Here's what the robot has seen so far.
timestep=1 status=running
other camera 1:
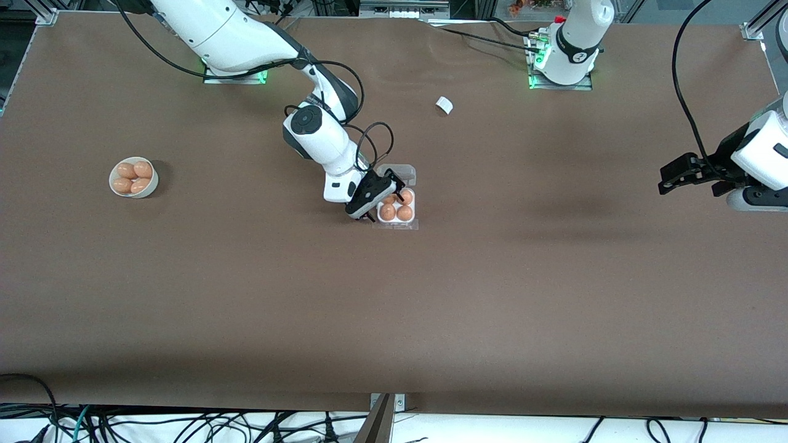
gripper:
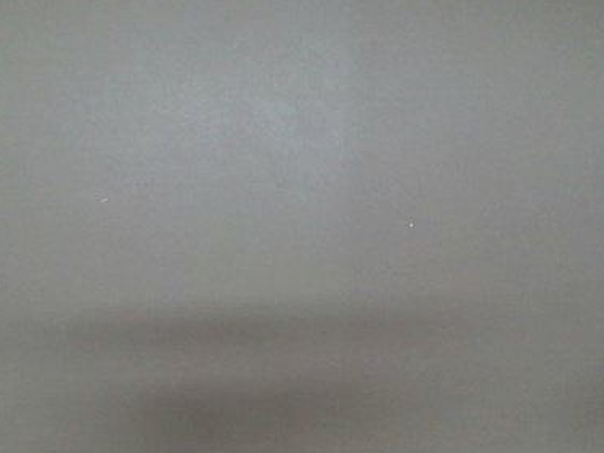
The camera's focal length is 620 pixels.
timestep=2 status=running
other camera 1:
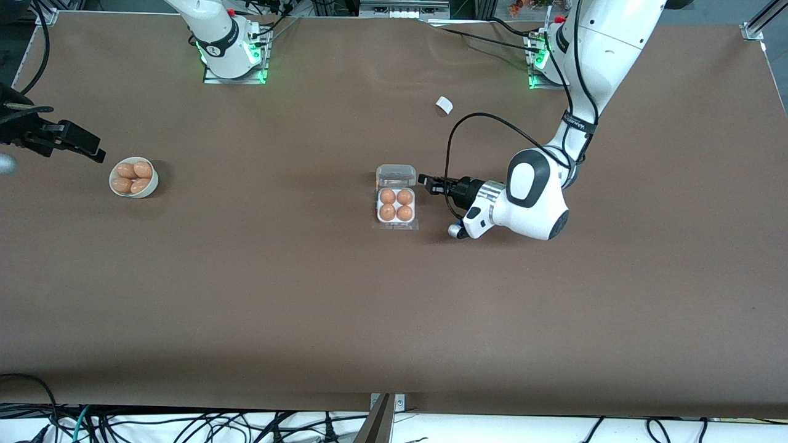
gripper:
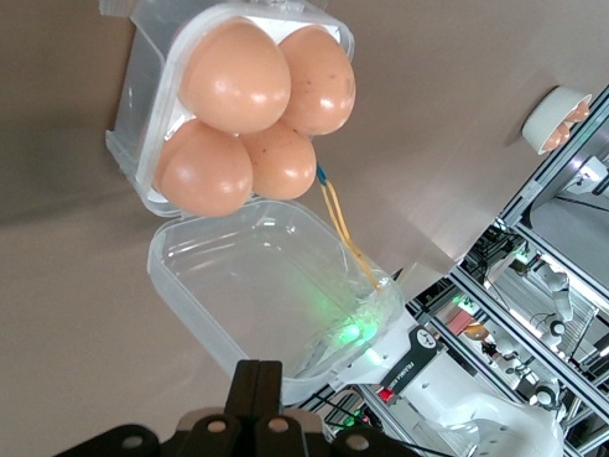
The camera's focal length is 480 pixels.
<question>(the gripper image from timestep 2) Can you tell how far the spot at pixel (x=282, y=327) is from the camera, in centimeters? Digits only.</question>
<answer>23.4</answer>
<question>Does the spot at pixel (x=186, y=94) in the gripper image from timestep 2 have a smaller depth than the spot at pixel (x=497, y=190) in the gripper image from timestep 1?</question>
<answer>Yes</answer>
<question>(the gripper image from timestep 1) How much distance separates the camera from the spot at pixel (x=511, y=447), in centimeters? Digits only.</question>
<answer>58.3</answer>
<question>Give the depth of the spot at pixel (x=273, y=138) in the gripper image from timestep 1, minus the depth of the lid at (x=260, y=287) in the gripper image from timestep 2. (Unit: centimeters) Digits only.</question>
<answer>30.6</answer>
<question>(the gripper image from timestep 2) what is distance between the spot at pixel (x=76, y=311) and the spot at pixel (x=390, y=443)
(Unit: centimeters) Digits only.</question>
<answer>23.5</answer>
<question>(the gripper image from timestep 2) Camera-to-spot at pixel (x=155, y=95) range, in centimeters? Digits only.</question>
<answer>17.6</answer>
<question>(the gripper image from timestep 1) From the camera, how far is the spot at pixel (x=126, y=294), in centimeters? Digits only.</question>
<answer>54.8</answer>
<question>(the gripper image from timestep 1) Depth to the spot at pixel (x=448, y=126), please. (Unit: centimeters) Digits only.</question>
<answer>56.5</answer>
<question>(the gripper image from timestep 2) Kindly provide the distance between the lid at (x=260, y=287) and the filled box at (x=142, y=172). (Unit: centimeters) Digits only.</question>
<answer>8.6</answer>
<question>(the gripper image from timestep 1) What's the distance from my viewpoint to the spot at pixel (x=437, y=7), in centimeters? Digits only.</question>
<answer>55.9</answer>
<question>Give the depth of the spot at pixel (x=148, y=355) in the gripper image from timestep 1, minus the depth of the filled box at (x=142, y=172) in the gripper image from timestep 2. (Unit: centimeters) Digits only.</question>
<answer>35.5</answer>
